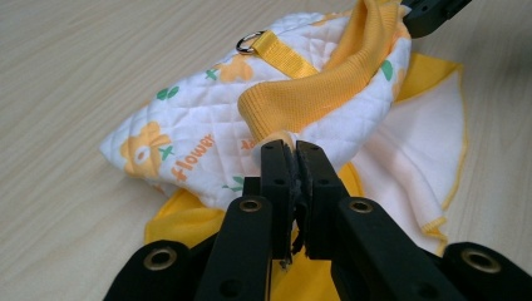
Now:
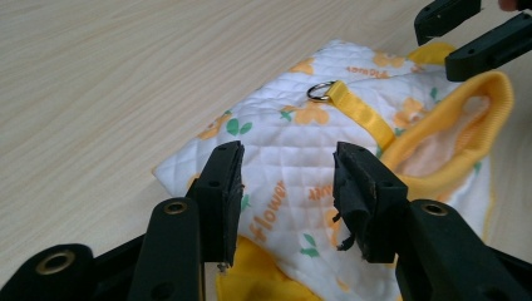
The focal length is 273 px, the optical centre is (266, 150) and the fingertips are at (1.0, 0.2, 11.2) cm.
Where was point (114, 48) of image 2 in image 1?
[73, 51]
